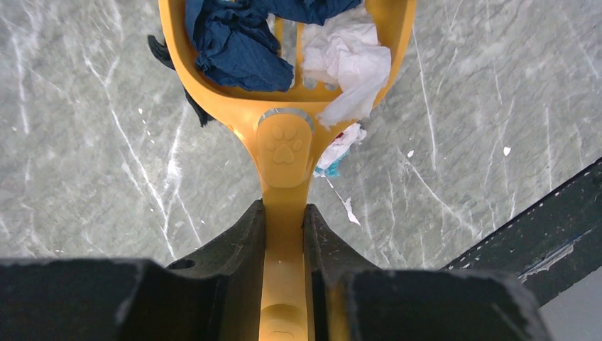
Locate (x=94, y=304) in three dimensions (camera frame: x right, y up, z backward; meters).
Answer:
(-0.023, -0.015, -0.033)

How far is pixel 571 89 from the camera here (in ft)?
1.031

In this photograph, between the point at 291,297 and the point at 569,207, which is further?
the point at 569,207

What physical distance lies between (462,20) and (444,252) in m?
0.239

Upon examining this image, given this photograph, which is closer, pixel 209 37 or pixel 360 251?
pixel 209 37

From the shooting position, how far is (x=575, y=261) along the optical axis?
35.3cm

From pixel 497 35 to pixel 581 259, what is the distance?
0.907ft

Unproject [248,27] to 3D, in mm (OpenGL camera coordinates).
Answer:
(-22, 61, -129)

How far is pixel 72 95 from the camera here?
0.271 m

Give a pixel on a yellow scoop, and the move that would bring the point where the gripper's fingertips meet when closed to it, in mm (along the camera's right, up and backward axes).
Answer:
(283, 142), offset (0, 29, 31)

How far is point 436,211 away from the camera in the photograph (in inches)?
12.93

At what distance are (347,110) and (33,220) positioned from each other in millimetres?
330

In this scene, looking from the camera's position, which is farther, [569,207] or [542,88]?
[569,207]

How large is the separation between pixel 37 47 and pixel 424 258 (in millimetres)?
424

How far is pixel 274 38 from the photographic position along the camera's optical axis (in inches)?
5.29

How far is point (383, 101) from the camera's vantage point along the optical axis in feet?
0.979

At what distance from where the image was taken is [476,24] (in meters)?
0.292

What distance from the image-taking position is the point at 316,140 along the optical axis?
12.8 cm
